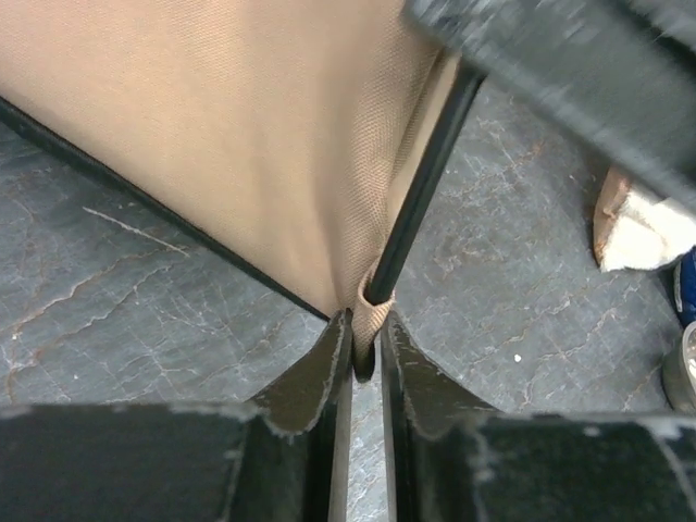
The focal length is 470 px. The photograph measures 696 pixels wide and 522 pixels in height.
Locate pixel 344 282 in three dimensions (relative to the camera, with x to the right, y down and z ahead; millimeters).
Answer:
(-1, 6, 143)

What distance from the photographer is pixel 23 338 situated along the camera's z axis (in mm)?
255

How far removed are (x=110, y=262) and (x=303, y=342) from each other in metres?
0.130

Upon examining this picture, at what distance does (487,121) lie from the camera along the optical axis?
1.785 feet

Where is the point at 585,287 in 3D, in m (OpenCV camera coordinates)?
(0.248, 0.028, 0.476)

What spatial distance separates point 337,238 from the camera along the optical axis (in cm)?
14.0

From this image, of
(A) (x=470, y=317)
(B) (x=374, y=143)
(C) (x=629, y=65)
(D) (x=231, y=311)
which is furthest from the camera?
(A) (x=470, y=317)

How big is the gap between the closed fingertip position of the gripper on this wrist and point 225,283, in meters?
0.190

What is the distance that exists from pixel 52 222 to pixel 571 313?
43.4 centimetres

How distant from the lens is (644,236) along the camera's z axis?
0.474m

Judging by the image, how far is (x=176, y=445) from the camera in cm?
3.3

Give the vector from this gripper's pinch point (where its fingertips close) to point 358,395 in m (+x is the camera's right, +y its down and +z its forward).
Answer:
(0.001, 0.072, 0.169)

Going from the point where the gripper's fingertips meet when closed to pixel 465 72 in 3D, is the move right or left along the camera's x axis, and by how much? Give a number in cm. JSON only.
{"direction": "right", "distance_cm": 1.8}

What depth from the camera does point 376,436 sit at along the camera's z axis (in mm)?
310

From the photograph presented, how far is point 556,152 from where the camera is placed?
1.901 feet

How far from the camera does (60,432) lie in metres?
0.033

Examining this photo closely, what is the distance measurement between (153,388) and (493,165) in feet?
1.313

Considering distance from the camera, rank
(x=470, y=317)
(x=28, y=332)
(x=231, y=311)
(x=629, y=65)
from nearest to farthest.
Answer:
(x=629, y=65)
(x=28, y=332)
(x=231, y=311)
(x=470, y=317)

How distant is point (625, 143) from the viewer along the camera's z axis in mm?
91

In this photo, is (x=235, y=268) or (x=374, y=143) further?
(x=235, y=268)

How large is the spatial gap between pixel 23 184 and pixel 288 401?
11.49 inches

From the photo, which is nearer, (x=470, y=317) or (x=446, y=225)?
(x=470, y=317)

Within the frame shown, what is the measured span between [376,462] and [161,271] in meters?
0.184

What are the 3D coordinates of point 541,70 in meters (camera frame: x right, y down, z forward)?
(0.038, -0.038, 0.091)

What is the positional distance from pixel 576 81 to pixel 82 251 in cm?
28.6

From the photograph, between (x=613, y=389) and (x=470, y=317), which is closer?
(x=470, y=317)

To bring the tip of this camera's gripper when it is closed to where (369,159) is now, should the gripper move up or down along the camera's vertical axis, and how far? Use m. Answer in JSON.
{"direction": "up", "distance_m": 0.045}
